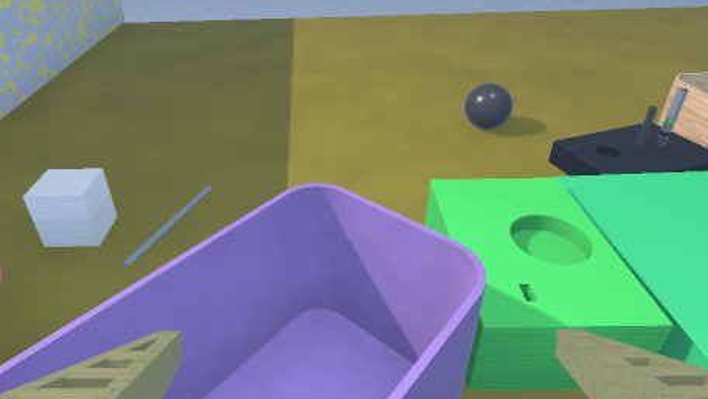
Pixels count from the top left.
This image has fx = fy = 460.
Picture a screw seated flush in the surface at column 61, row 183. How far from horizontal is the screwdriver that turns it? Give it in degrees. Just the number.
90
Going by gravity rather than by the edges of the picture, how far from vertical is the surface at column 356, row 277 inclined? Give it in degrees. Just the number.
0
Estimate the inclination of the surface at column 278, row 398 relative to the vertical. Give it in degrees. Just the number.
90
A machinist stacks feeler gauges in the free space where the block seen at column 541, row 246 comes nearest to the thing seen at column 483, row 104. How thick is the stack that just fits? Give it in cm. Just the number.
12.5
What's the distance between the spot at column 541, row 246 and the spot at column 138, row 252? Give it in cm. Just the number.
22.1
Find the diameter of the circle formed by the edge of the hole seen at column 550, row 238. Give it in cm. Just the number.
3.6
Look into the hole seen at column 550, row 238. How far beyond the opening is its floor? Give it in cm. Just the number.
0.9
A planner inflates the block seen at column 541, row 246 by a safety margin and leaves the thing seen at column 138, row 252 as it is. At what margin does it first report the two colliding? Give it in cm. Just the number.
15.1
